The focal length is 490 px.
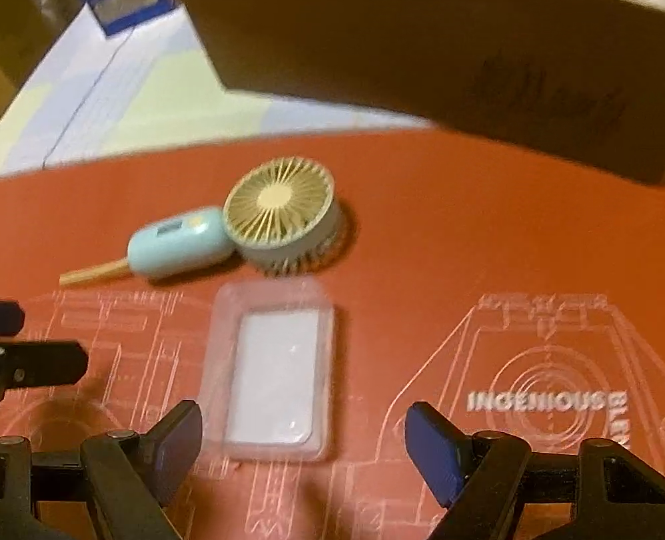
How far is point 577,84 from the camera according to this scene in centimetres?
23.7

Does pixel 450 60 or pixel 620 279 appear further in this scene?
pixel 450 60

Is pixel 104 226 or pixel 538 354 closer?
pixel 538 354

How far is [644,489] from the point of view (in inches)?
2.66

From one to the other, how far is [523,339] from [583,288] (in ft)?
0.151

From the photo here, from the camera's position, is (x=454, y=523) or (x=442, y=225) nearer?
(x=454, y=523)

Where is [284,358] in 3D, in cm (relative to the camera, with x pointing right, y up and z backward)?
(-2.4, -4.4, -24.7)

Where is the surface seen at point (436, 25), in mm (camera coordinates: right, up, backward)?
(59, 137, -251)

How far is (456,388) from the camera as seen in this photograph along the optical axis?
0.226 meters

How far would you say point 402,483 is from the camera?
207mm

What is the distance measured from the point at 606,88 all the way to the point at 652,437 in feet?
0.588

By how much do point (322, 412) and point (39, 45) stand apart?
4.287 ft

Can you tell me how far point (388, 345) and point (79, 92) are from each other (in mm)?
428

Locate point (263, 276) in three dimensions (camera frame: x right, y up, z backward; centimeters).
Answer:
(-3.9, -0.4, -28.1)

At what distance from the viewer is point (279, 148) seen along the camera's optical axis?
1.124 ft

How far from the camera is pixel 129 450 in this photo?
0.088 m

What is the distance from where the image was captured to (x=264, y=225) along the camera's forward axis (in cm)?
26.3

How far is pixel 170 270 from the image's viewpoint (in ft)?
0.925

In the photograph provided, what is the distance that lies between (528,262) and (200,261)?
0.183 metres

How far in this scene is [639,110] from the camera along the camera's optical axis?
8.94 inches

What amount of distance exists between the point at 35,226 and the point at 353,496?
32.7cm

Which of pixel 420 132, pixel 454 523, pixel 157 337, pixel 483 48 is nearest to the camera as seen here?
pixel 454 523

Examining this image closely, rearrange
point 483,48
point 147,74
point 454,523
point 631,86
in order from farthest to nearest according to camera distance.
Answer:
point 147,74 → point 483,48 → point 631,86 → point 454,523
